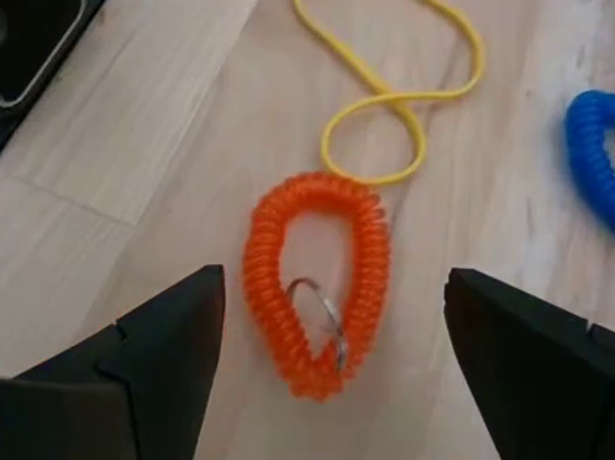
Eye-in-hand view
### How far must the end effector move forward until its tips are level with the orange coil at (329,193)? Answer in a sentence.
The remaining forward travel before the fingers are even with the orange coil at (329,193) is 2.5 cm.

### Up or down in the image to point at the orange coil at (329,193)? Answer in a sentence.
For pointing at the orange coil at (329,193), the required shift in the wrist image is up.

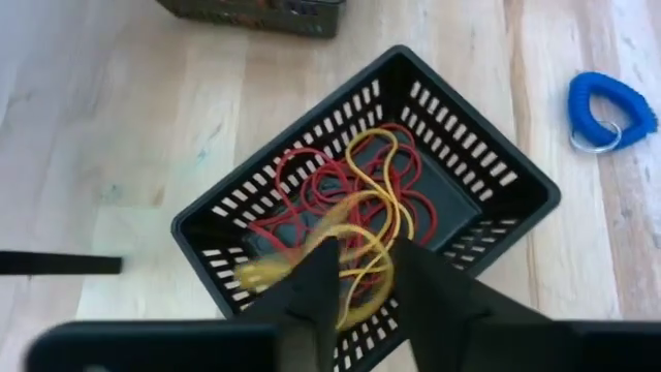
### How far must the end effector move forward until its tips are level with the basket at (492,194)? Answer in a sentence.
The remaining forward travel before the fingers are even with the basket at (492,194) is 9.1 cm.

